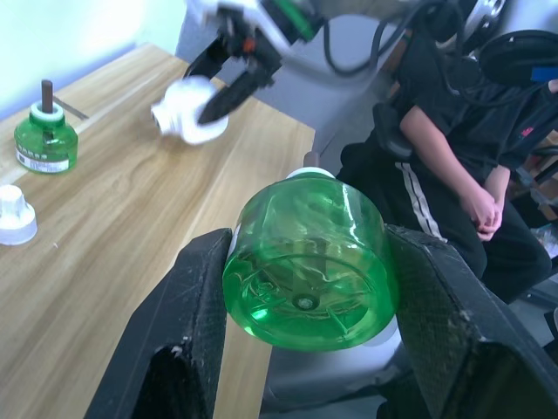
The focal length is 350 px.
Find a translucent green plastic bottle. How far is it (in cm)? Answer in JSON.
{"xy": [309, 281], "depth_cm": 8.3}
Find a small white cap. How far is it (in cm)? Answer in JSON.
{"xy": [18, 222], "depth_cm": 24.9}
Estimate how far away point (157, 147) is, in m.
0.38
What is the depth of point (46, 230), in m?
0.27
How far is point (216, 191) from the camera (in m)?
0.37
